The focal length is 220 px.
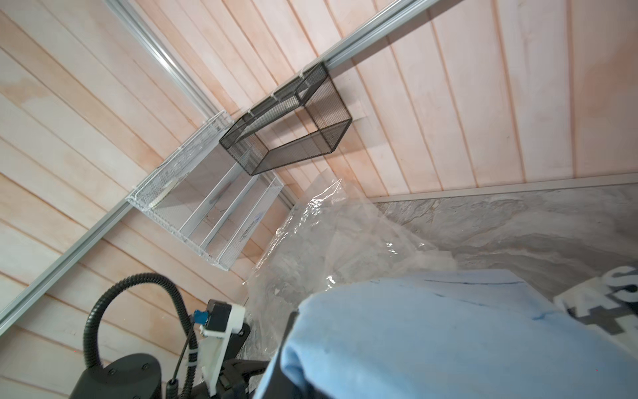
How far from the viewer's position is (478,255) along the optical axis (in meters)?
0.401

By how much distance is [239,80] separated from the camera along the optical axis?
0.641 metres

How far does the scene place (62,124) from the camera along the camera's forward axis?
528 millimetres

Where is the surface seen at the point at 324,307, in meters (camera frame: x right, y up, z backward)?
(0.006, -0.034, -0.073)

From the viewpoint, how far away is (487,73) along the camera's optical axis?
373 mm

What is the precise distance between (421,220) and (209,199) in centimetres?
58.8

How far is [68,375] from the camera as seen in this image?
1.694ft

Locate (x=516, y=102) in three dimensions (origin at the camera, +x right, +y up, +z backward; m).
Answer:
(0.361, 0.150, -0.381)

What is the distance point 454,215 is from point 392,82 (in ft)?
0.969

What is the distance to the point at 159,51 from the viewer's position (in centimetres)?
64.3

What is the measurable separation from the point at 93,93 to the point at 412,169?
2.741 feet

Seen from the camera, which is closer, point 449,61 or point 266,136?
point 449,61

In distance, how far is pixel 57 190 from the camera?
520 mm

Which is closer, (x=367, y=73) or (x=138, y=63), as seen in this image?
(x=367, y=73)

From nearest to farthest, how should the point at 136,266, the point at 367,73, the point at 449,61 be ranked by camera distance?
1. the point at 449,61
2. the point at 367,73
3. the point at 136,266

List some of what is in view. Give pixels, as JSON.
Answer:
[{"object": "vacuum bag", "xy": [345, 235]}]

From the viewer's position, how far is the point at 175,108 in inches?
26.66

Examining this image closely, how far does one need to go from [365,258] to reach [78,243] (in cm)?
68.8
